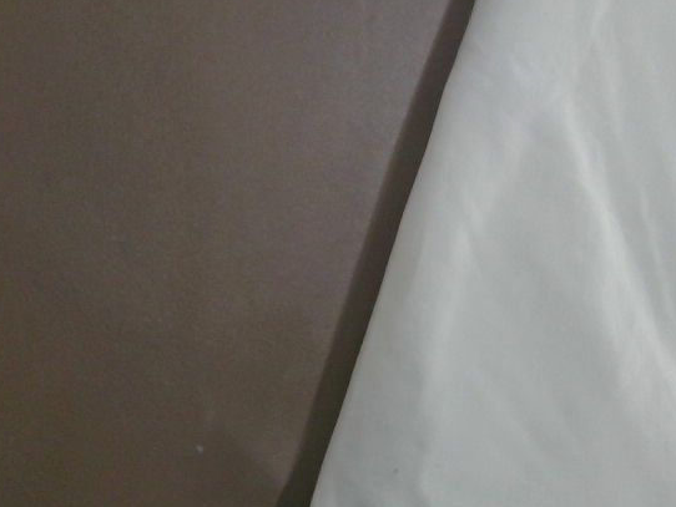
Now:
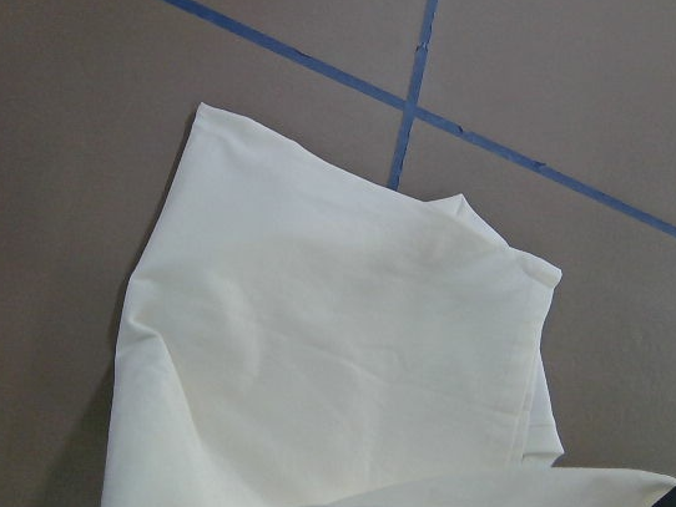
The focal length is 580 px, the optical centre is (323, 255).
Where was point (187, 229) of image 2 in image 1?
out of view
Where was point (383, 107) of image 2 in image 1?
out of view
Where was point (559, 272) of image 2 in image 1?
out of view
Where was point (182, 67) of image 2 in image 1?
out of view
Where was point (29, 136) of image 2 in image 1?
out of view
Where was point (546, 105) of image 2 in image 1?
out of view
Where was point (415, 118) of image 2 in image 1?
out of view
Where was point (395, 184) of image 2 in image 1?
out of view
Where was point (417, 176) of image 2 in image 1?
out of view
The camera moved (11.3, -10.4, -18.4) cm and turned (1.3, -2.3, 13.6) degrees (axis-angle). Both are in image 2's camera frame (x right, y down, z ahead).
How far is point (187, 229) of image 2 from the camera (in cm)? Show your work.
Match in image 1: out of view, so can't triangulate
Depth ≈ 37.8 cm
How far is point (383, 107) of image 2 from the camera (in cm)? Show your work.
Match in image 1: out of view, so can't triangulate
Depth ≈ 45.6 cm
